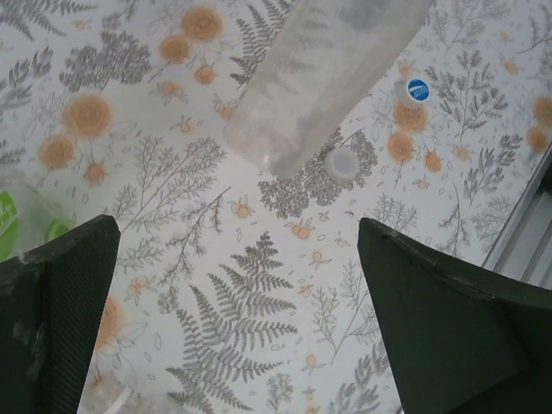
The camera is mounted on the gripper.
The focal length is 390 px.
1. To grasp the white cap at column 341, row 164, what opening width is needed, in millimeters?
34 mm wide.
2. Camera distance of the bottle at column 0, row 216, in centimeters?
About 26.4 cm.
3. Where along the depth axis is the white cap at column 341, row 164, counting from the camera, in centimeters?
I'd say 37.4 cm.
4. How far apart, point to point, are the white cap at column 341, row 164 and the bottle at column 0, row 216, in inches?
The distance is about 11.3 in.
